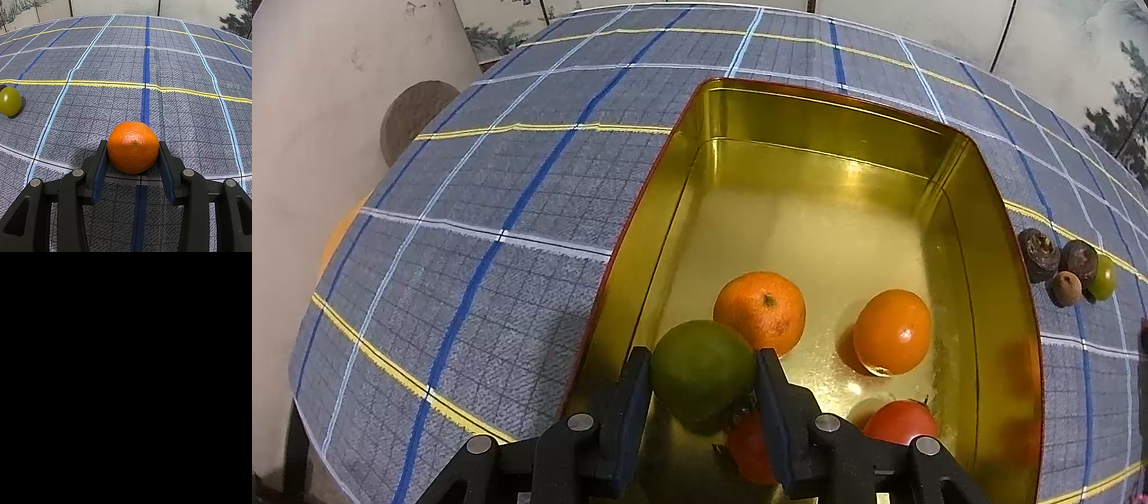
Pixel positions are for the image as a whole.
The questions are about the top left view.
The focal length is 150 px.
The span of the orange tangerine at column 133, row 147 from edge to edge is 3.7 centimeters.
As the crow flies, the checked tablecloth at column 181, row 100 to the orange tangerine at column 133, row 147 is 9.5 centimeters.
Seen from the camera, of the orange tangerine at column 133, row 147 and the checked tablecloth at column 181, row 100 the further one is the checked tablecloth.
